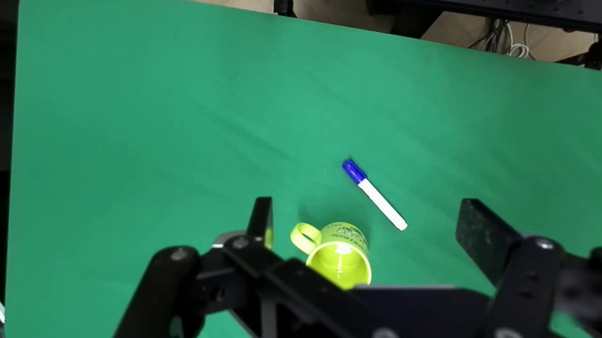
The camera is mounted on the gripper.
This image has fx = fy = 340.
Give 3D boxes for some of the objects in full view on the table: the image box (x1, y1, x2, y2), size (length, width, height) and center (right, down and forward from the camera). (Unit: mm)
- blue and white marker: [342, 159, 407, 230]; [131, 18, 19]; [110, 38, 509] mm

